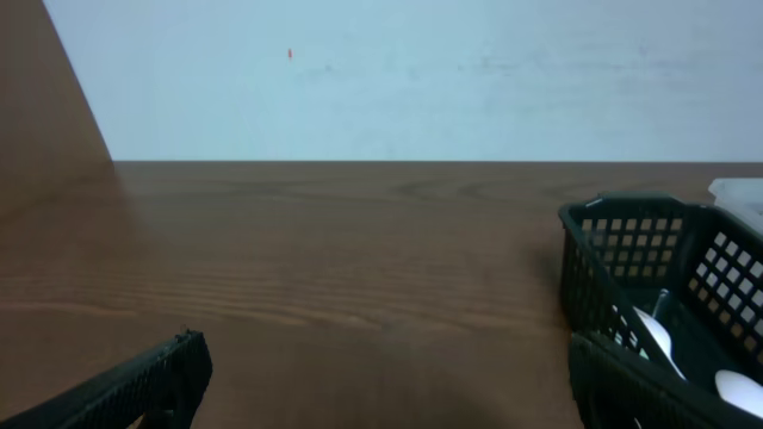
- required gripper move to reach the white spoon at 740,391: right by 22.8 cm, down by 13.6 cm, forward by 10.0 cm
